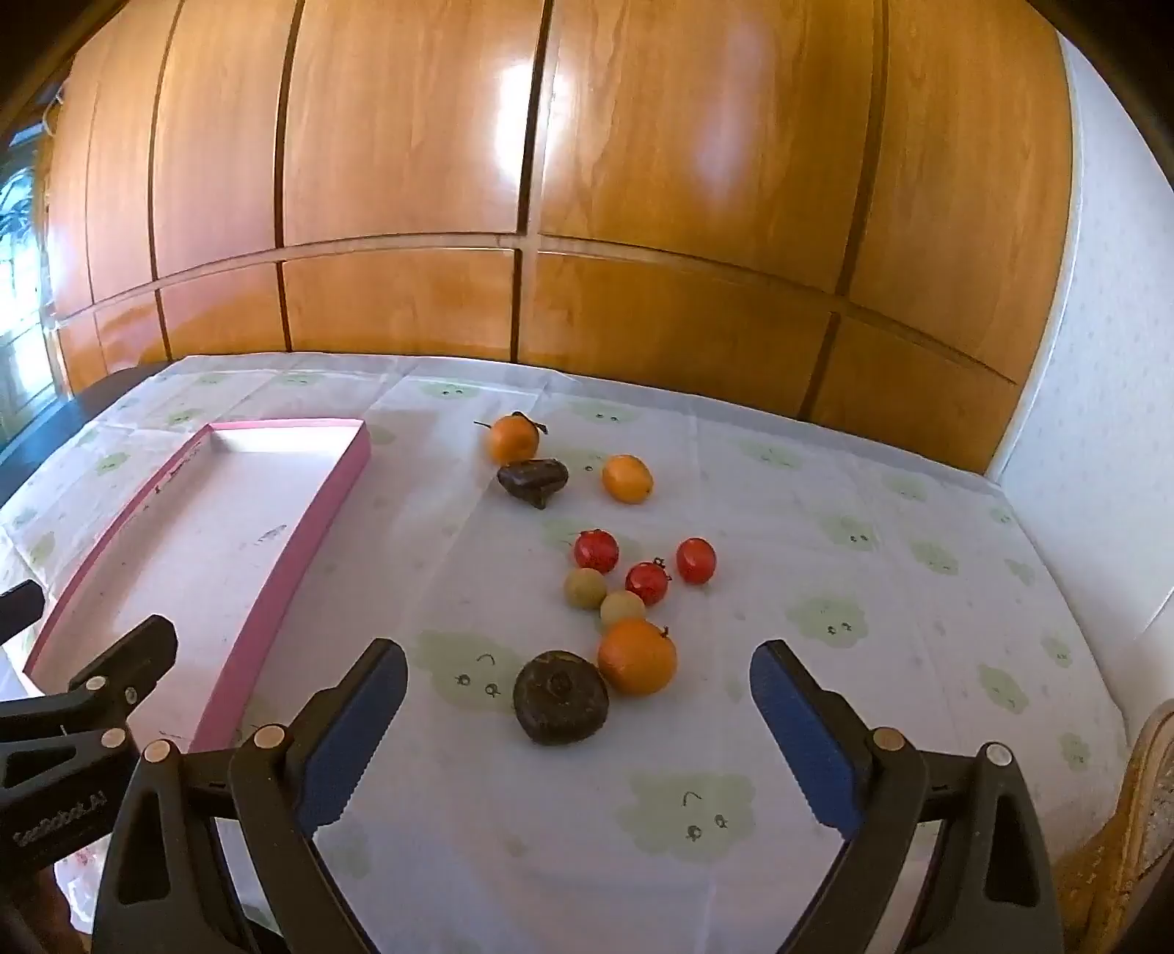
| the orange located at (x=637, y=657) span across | 4 cm |
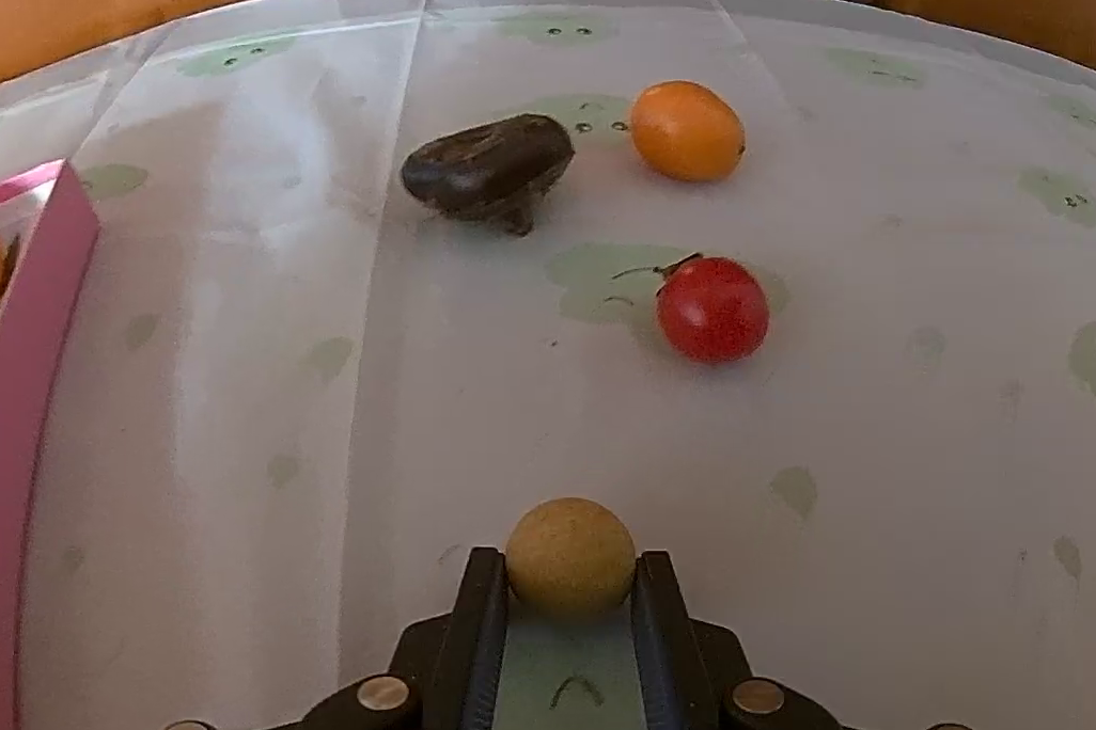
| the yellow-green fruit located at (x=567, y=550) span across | 2 cm |
